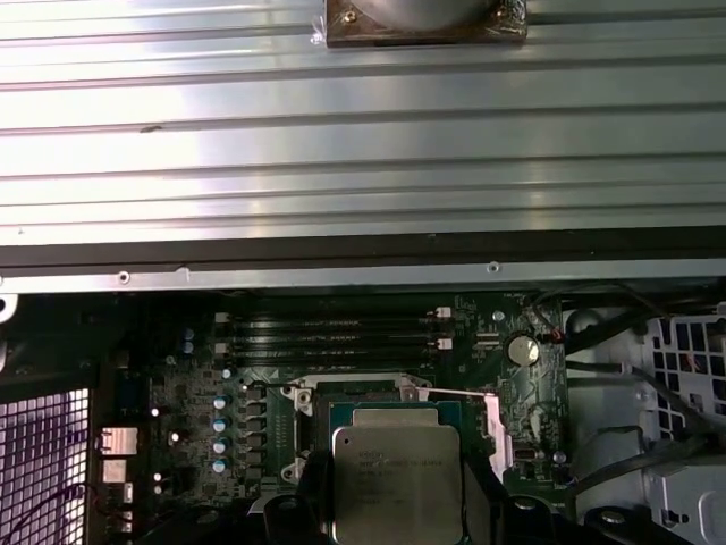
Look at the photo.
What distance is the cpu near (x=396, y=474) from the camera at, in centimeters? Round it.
13 cm.

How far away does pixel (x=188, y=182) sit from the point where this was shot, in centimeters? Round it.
Looks like 35 cm.

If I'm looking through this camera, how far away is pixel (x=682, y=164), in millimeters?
Depth: 330 mm.

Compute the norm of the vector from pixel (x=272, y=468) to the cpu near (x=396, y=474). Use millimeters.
About 194 mm.

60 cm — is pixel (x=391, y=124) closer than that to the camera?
yes

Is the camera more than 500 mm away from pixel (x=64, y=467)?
no

